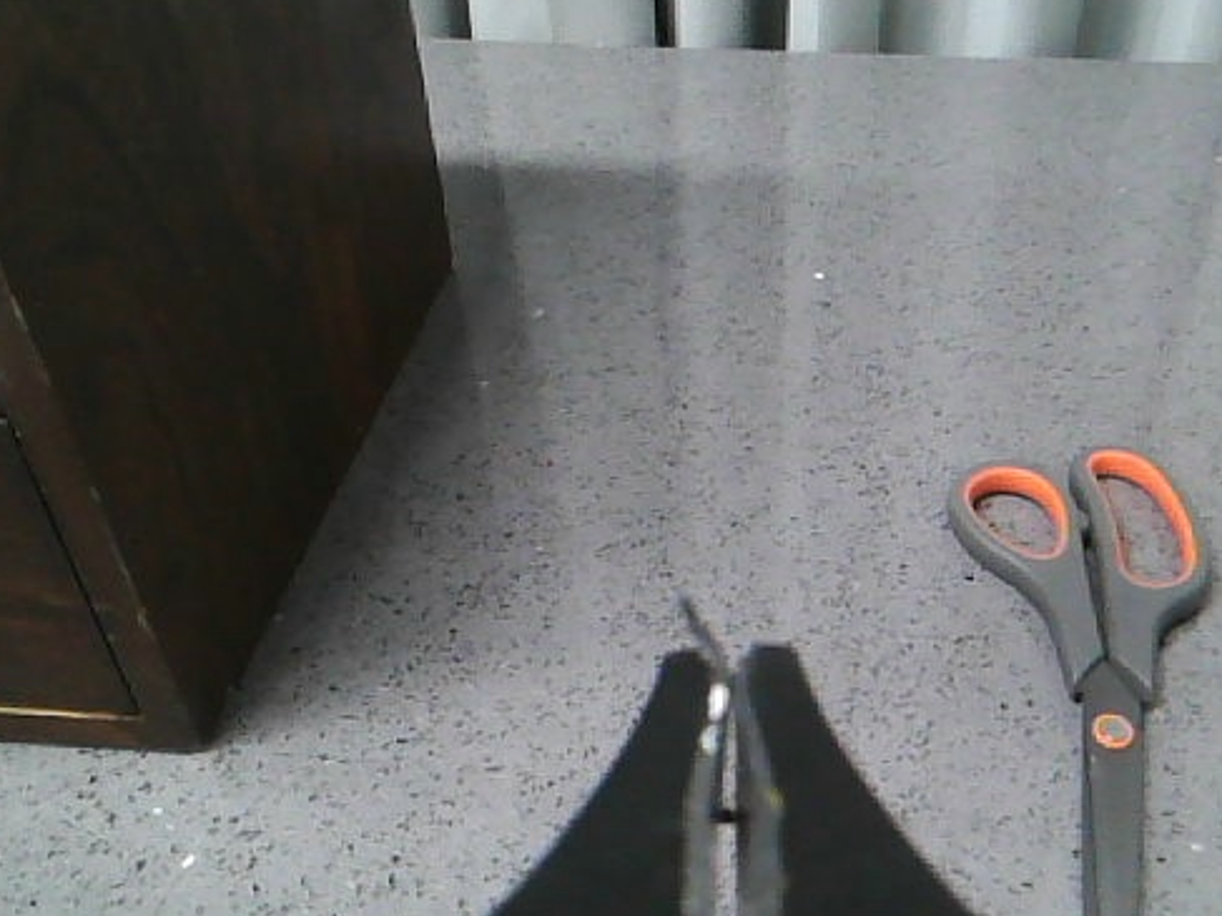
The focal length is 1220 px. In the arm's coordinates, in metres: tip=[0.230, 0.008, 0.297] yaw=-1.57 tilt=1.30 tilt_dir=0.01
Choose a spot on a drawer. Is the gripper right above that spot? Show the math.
Drawer: pixel (13, 633)
Where the gripper would land: below the image
Gap right in the image ≈ -0.182 m
Gap up in the image ≈ 0.138 m
Image right, in the arm's axes = (cos(yaw), sin(yaw)) = (cos(-1.57), sin(-1.57)) = (0.001, -1.000)
Image up, in the arm's axes = (-sin(yaw), cos(yaw)) = (1.000, 0.001)
Move = gap right · image right + gap up · image up = -0.182 · (0.001, -1.000) + 0.138 · (1.000, 0.001) = (0.138, 0.182) m
Target = tip + move = (0.230, 0.008) + (0.138, 0.182) = (0.368, 0.190) m
Length of the move = √(0.138² + 0.182²) = 0.228 m
Lined up (within 0.02 m)? 0.228 ≥ 0.02, so no
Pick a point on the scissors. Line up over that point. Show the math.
Scissors: pixel (1107, 613)
Where the gripper would land: below the image
Gap right in the image ≈ 0.099 m
Gap up in the image ≈ 0.176 m
Image right, in the arm's axes = (cos(yaw), sin(yaw)) = (cos(-1.57), sin(-1.57)) = (0.001, -1.000)
Image up, in the arm's axes = (-sin(yaw), cos(yaw)) = (1.000, 0.001)
Move = gap right · image right + gap up · image up = 0.099 · (0.001, -1.000) + 0.176 · (1.000, 0.001) = (0.176, -0.099) m
Target = tip + move = (0.230, 0.008) + (0.176, -0.099) = (0.406, -0.091) m
Length of the move = √(0.176² + (-0.099)²) = 0.202 m
Already lined up (within 0.02 m)? 0.202 ≥ 0.02, so no
